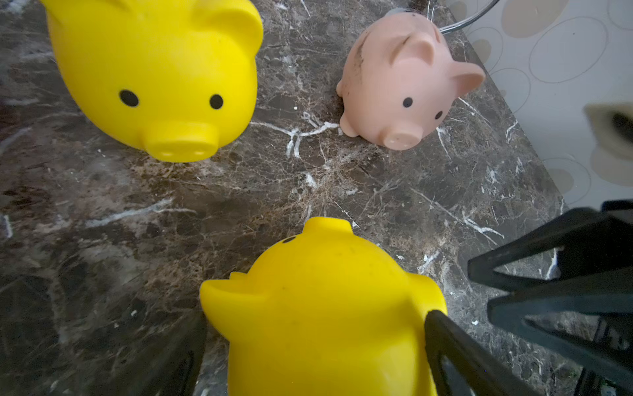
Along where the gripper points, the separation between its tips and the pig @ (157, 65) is 4.9 cm.
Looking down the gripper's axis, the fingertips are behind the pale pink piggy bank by 13.6 cm.
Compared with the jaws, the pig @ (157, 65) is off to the left.
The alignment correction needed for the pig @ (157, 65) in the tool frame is 6.9 cm left and 9.3 cm up.
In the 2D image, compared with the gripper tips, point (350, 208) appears higher.
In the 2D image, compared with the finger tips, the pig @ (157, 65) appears higher.
